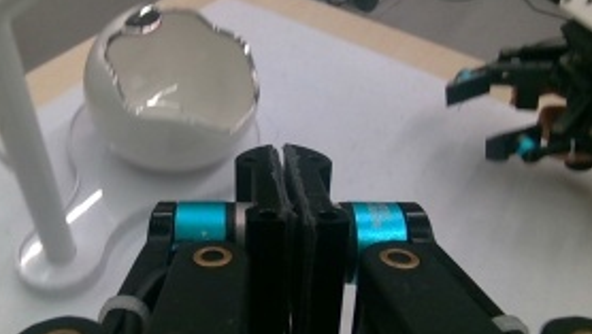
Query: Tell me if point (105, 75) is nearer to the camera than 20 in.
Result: yes
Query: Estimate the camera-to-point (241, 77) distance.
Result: 15.0 in
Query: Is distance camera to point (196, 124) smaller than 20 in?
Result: yes
